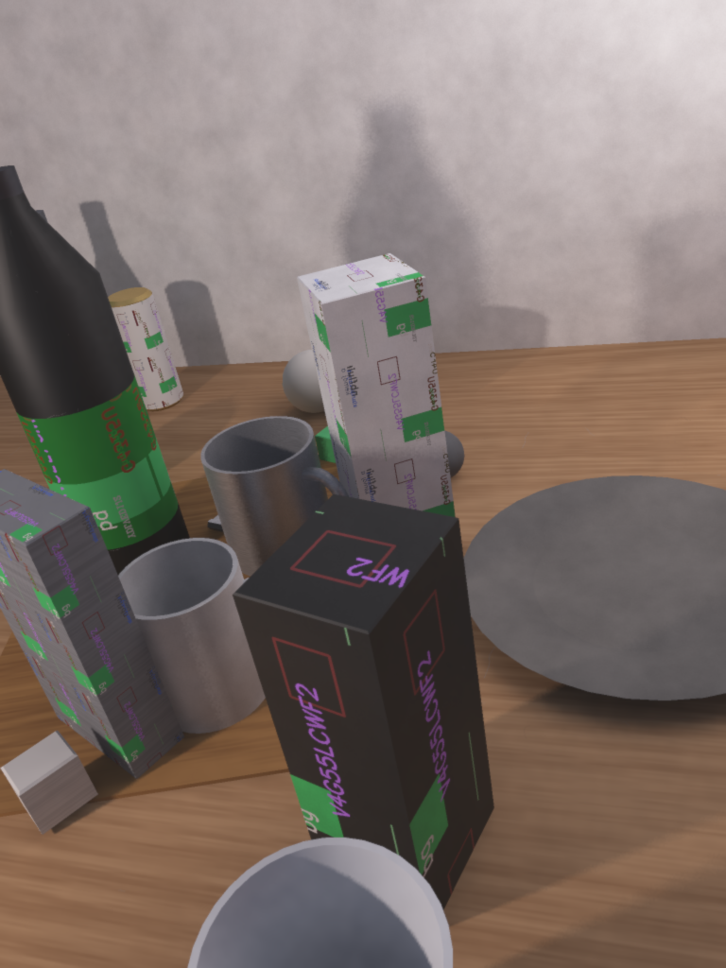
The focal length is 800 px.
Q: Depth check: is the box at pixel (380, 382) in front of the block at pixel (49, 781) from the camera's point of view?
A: no
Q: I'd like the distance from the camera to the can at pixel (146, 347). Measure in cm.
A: roughly 88.6 centimeters
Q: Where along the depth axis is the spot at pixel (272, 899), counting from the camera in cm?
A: roughly 29.3 centimeters
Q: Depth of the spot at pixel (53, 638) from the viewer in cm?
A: roughly 43.1 centimeters
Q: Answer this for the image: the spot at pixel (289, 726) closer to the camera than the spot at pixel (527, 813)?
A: yes
